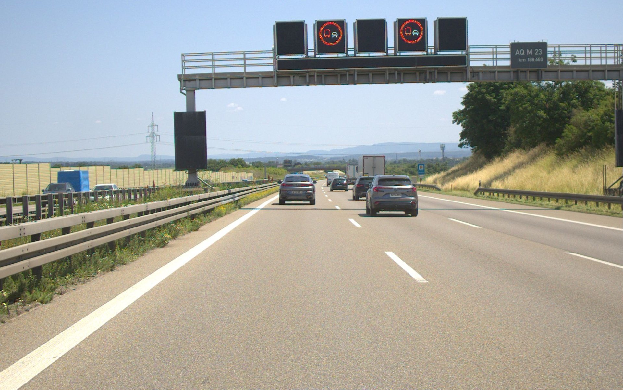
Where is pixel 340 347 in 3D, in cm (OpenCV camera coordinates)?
(27, 137, 984)

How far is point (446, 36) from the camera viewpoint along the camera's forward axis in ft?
171

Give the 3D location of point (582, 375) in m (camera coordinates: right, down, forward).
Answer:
(2.08, 1.39, 8.45)

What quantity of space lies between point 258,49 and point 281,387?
4628 centimetres

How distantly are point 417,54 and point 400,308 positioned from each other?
40698 mm

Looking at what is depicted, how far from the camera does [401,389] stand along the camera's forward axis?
7.86m

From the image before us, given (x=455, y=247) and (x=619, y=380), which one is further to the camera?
(x=455, y=247)

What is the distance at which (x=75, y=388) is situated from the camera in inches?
311

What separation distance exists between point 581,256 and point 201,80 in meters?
34.7

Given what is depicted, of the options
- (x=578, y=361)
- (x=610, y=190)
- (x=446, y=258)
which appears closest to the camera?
(x=578, y=361)

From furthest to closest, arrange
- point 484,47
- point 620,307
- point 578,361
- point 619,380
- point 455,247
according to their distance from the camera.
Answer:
1. point 484,47
2. point 455,247
3. point 620,307
4. point 578,361
5. point 619,380

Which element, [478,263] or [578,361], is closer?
[578,361]

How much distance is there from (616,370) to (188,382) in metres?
3.34

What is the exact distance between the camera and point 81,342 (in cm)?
996

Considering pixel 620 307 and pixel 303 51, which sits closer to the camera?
pixel 620 307

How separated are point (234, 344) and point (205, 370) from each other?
1.34 meters

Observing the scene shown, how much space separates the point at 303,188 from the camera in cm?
5798

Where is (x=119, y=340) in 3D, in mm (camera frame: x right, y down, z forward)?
(-1736, 1350, 10161)

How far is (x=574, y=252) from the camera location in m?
21.8

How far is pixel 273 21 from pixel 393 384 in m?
45.0

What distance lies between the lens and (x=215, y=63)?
53.0 m

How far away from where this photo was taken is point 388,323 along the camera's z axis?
11362 millimetres

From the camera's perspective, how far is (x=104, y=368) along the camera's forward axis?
28.3ft
